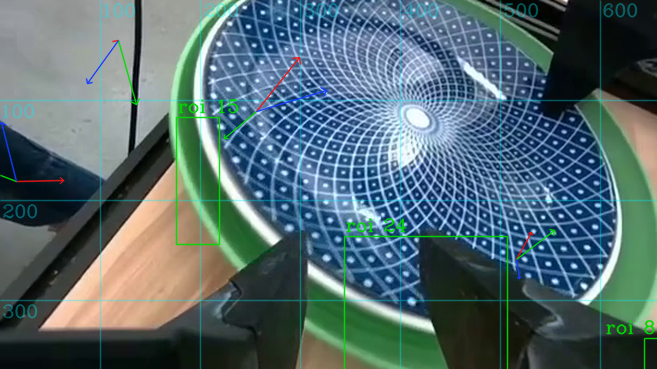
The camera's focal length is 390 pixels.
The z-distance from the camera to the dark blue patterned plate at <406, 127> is 22.3 cm.
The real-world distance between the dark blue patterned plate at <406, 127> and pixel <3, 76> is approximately 119.3 cm.
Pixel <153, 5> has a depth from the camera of 126.6 cm.
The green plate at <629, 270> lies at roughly 19.5 cm from the camera.
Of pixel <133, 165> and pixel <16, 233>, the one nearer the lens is pixel <133, 165>.
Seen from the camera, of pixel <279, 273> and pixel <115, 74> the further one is pixel <115, 74>.
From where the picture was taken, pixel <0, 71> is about 99.1 cm away.
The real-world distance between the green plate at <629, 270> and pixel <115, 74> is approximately 121.7 cm.
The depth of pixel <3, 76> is 98.4 cm.
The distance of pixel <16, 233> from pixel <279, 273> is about 92.6 cm.
